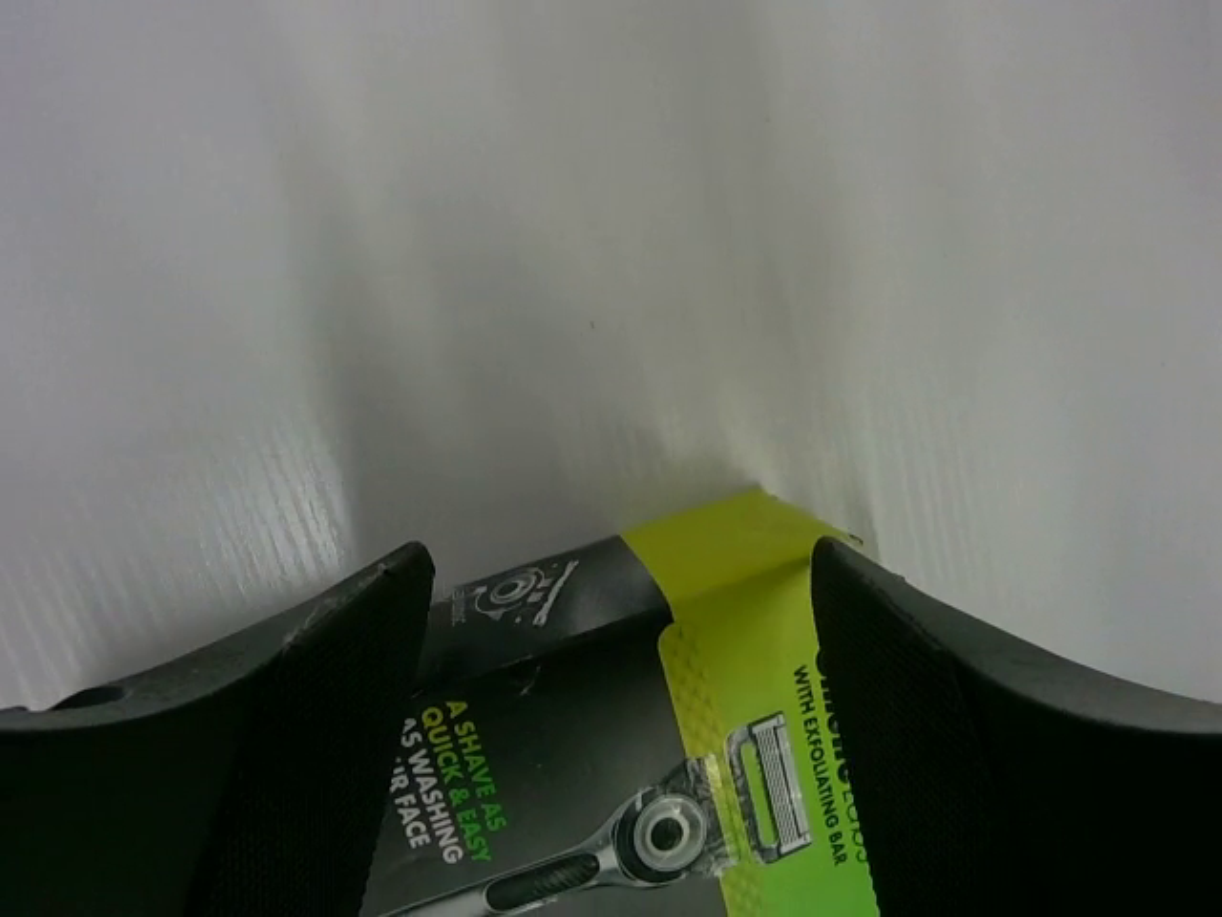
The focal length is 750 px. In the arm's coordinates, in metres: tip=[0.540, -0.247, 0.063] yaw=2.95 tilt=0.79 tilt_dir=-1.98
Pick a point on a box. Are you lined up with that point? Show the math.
Box: at (621, 744)
Spot straight below the gripper: (579, 515)
Offset right in the picture ~ -0.001 m
Offset up in the picture ~ -0.037 m
Picture right, in the arm's axes = (cos(yaw), sin(yaw)) = (cos(2.95), sin(2.95)) = (-0.982, 0.190)
Picture up, in the arm's axes = (-sin(yaw), cos(yaw)) = (-0.190, -0.982)
Move = offset right * picture right + offset up * picture up = -0.001 * (-0.982, 0.190) + (-0.037) * (-0.190, -0.982) = (0.008, 0.036) m
New position = tip + move = (0.540, -0.247) + (0.008, 0.036) = (0.548, -0.211) m
Length of the move = sqrt(0.008**2 + 0.036**2) = 0.037 m
Lined up (within 0.02 m)? 0.037 >= 0.02, so no
